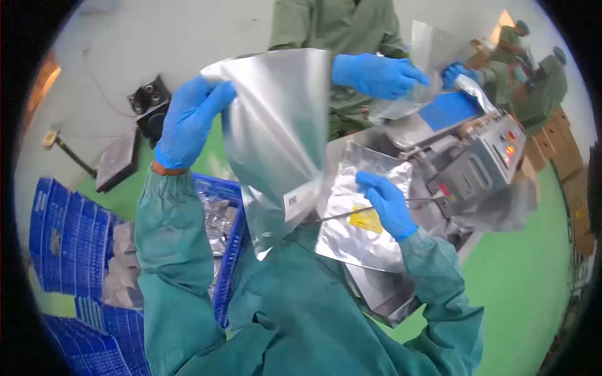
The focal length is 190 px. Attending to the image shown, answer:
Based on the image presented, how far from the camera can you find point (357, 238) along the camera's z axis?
468 mm

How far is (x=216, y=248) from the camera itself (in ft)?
2.218

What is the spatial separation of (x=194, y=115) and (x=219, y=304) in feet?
1.995

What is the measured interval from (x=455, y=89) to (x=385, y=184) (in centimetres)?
67.0

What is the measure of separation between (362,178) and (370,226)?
179 mm

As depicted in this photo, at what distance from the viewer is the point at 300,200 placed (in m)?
0.301

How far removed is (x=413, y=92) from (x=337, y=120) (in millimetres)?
686

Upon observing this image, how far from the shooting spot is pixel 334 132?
3.364ft

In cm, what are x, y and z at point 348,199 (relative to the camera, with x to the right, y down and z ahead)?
(10.5, 2.2, 50.8)

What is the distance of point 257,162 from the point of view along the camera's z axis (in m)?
0.241

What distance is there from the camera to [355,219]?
0.493 m

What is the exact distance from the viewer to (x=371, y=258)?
43.8 cm

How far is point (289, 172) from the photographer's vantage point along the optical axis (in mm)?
260

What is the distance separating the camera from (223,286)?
0.519m

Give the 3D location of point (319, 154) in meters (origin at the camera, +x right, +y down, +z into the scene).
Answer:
(0.015, -0.054, 0.279)

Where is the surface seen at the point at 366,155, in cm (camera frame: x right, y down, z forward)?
(17.6, -10.6, 55.8)
